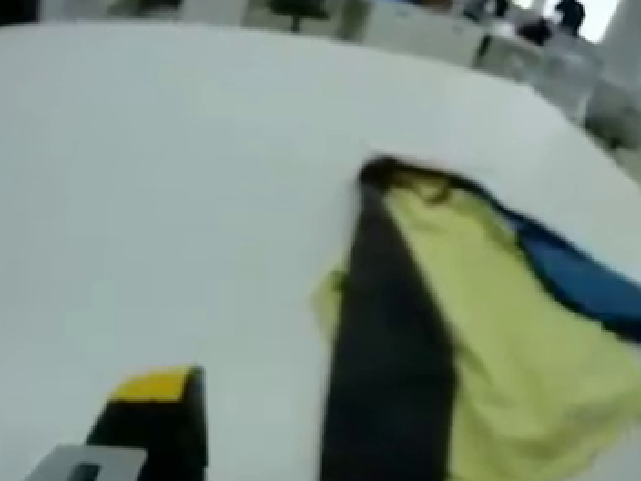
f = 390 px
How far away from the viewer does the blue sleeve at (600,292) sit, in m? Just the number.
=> 0.390
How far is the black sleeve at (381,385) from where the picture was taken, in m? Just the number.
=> 0.291
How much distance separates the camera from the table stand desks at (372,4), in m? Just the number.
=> 2.061
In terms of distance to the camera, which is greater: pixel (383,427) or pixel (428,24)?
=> pixel (428,24)
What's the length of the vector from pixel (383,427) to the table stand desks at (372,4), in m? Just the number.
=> 2.403
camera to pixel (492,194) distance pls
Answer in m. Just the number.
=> 0.555
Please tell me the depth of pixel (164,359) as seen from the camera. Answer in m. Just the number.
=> 0.291
